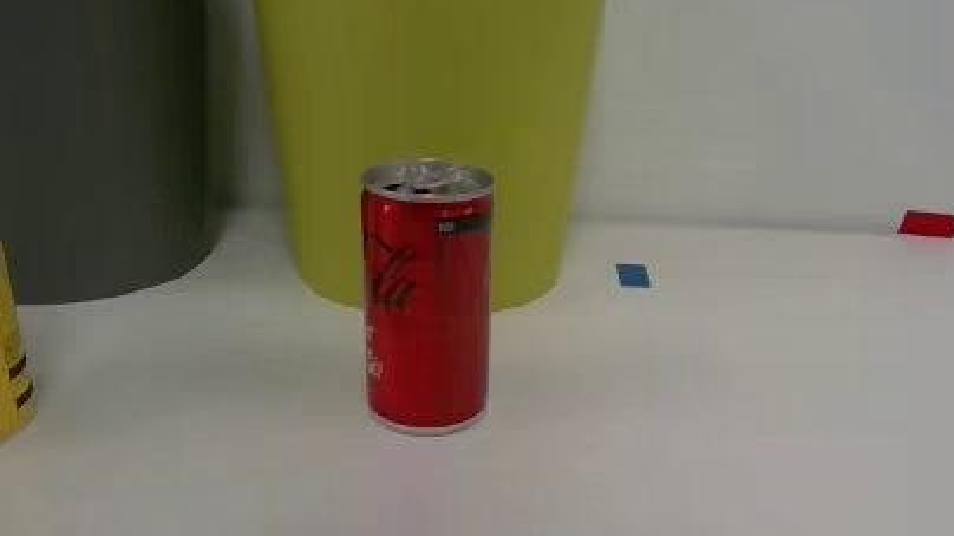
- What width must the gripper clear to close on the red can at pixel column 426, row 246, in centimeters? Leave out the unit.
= 4.9
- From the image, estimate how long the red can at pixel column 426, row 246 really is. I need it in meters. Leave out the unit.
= 0.114
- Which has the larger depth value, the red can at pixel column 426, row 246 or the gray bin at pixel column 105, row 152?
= gray bin
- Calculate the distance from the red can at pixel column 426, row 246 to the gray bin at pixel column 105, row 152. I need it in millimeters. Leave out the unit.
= 221
